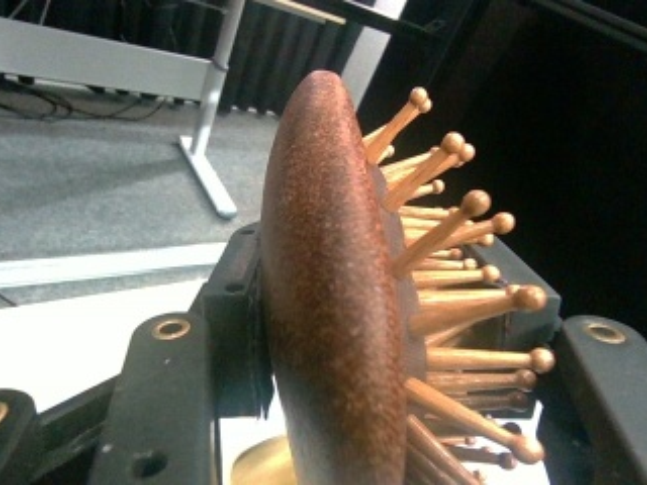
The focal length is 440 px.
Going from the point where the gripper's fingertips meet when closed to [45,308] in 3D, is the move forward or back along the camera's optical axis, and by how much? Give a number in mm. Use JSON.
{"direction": "forward", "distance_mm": 215}

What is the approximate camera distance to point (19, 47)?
1.236 metres

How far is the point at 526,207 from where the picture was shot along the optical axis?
3.752 ft

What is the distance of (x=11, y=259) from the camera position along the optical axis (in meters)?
1.088

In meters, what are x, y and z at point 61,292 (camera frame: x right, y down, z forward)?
(-0.649, 0.123, 1.076)

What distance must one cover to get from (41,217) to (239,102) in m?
1.215

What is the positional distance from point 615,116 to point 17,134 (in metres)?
1.762

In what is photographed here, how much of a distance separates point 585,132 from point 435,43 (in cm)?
45.7

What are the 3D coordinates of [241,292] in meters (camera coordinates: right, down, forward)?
(-0.014, 0.009, 0.077)

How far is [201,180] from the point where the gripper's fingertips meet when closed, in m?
1.578

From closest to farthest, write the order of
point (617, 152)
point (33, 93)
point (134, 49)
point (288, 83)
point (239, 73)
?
point (617, 152), point (134, 49), point (33, 93), point (239, 73), point (288, 83)

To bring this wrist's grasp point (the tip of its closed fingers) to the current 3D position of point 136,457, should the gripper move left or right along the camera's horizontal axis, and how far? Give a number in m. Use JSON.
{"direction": "left", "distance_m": 0.030}

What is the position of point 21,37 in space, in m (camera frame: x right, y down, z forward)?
(-0.852, -0.579, 1.220)

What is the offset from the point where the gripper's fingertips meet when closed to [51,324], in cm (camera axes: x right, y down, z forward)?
(-20.9, 5.3, 20.6)

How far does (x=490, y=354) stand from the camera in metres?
0.075

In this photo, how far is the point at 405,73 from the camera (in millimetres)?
1249

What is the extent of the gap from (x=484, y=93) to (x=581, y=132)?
12.12 inches

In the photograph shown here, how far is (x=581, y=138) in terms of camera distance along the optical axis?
1.050 m

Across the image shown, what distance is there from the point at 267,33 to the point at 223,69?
64.1 centimetres

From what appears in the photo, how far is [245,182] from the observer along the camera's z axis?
176.3cm

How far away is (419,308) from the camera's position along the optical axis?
76 millimetres

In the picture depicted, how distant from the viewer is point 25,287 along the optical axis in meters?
1.049

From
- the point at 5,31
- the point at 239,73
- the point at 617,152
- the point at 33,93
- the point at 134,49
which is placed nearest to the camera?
the point at 617,152

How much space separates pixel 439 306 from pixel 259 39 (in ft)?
7.146

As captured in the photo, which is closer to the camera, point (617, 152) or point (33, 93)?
point (617, 152)

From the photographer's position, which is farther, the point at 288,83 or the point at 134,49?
the point at 288,83

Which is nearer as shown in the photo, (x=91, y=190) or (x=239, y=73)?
(x=91, y=190)
